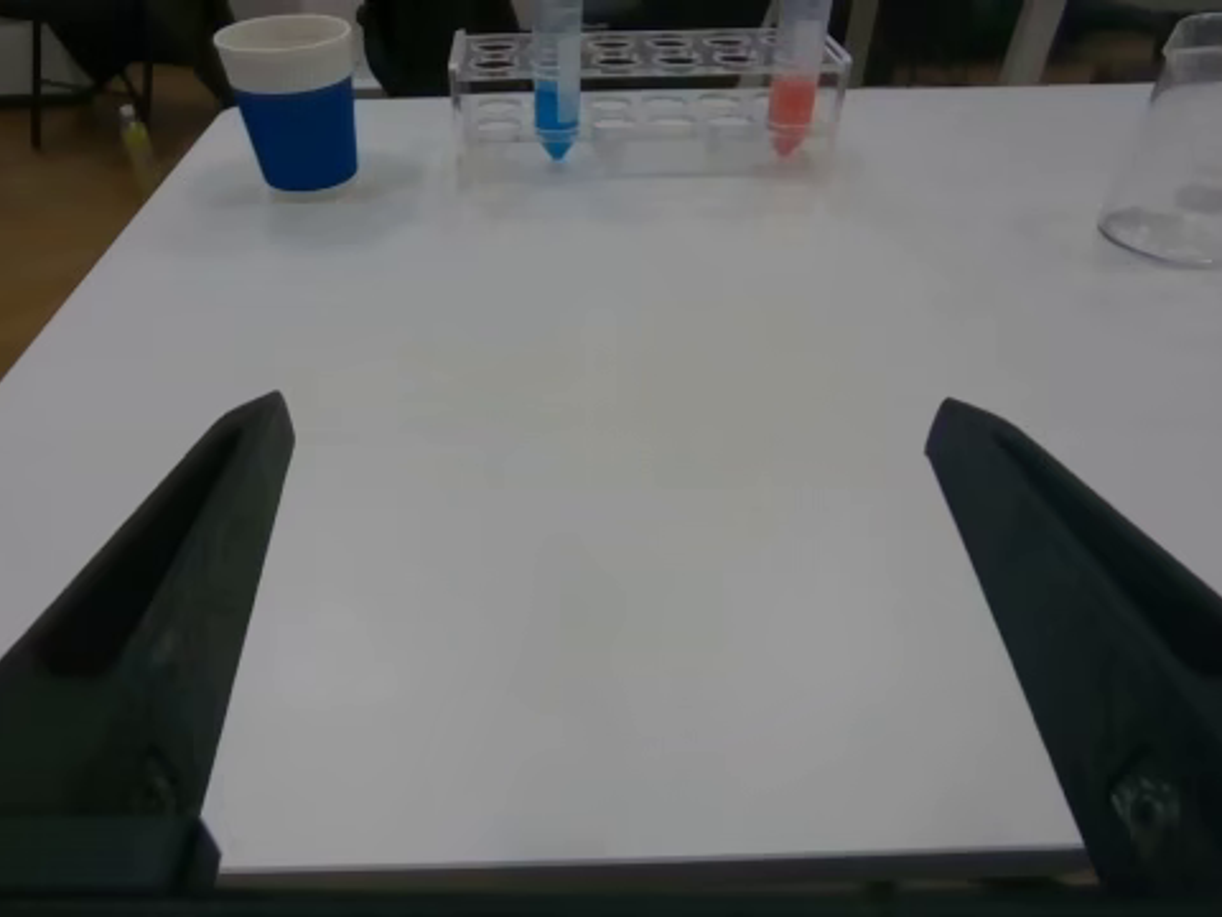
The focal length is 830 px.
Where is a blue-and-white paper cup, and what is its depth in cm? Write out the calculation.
Location: (286, 52)
Opposite edges: (237, 104), (351, 101)
Span in pixels = sqrt((351 - 237)**2 + (104 - 101)**2) = 114 px
True span ~ 6.4 cm
Depth = focal length * true span / span in pixels = 830 * 6.4 / 114 = 46.6 cm
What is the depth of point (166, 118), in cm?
265.3
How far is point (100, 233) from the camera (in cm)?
206.1
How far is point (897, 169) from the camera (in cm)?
53.0
